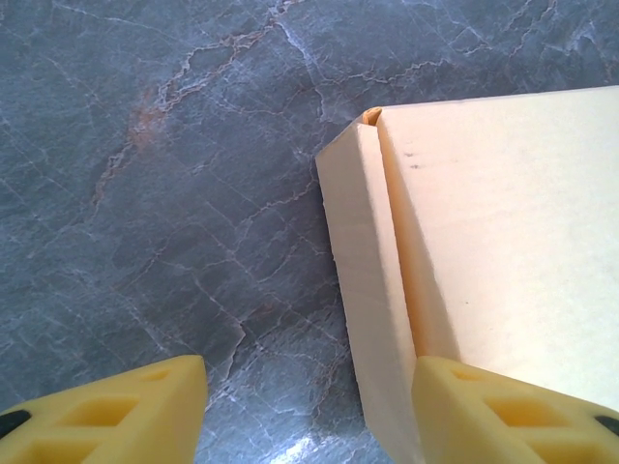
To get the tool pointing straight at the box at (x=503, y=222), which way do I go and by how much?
5.5 cm to the right, then 2.8 cm up

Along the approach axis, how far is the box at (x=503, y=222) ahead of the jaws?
~2.9 cm

